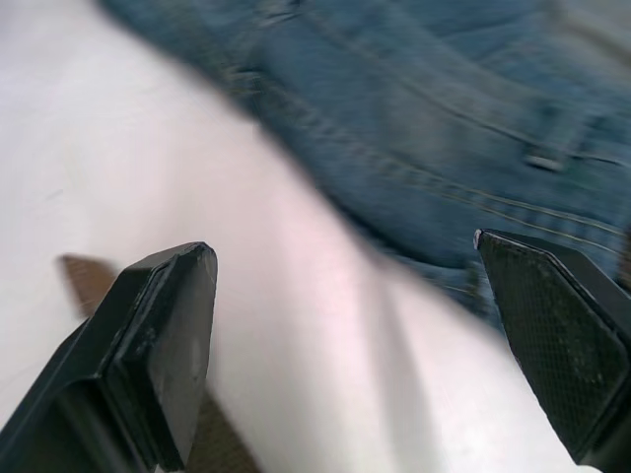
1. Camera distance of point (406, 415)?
about 0.133 m
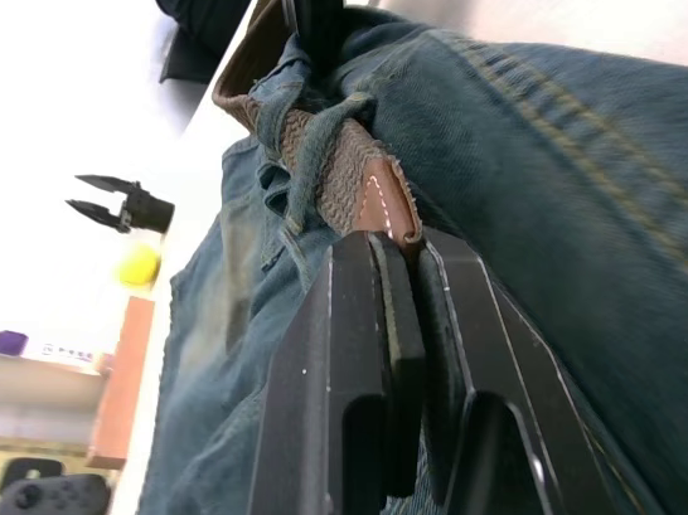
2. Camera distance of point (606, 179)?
about 0.101 m
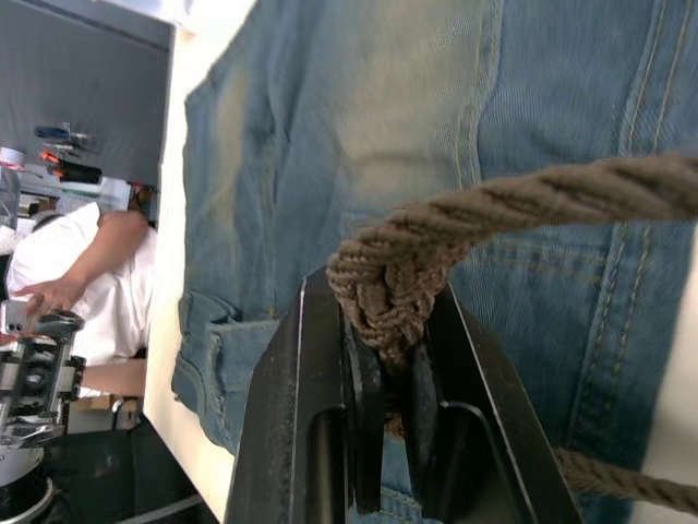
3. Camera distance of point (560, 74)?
about 0.150 m
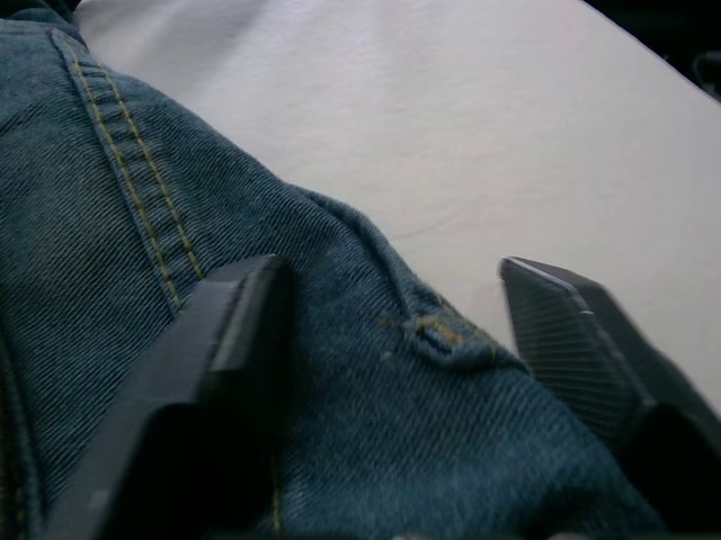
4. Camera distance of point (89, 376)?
about 0.088 m
